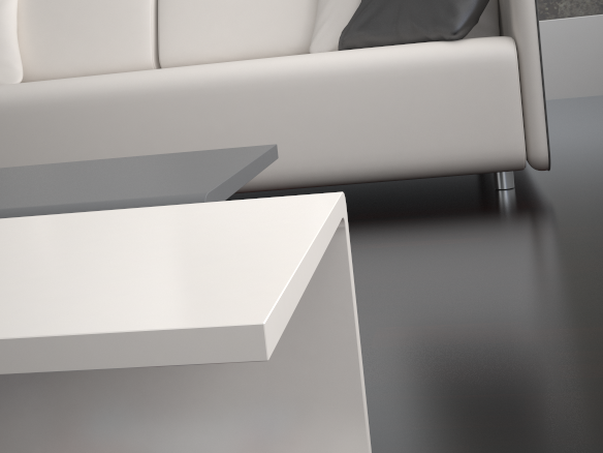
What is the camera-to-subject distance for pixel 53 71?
9.36ft

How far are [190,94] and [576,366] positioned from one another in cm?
135

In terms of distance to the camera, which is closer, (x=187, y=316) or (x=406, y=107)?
(x=187, y=316)

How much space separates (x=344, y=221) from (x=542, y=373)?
56 centimetres

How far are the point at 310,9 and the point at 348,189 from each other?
60cm

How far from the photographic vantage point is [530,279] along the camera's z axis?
149 centimetres

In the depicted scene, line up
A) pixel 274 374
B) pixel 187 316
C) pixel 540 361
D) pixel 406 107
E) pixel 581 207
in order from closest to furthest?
pixel 187 316, pixel 274 374, pixel 540 361, pixel 581 207, pixel 406 107

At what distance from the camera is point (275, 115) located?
2.21 meters

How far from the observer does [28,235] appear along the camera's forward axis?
61cm

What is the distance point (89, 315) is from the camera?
0.41m

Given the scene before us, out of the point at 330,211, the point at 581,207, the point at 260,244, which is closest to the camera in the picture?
the point at 260,244

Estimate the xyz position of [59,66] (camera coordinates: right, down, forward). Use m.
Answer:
(-0.77, -0.50, 2.85)

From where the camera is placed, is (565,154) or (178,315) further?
(565,154)

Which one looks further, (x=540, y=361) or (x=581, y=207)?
(x=581, y=207)

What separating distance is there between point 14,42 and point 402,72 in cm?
134

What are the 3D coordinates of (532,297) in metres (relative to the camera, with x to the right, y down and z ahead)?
(0.35, 0.11, 1.40)

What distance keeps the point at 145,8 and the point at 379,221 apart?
4.01 feet

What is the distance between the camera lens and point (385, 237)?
190 centimetres

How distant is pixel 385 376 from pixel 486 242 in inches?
26.4

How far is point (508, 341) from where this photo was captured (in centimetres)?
123

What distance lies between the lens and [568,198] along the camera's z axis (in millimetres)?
2083

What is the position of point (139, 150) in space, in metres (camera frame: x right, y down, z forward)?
(-0.40, -0.19, 2.28)

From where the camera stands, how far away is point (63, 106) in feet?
7.49
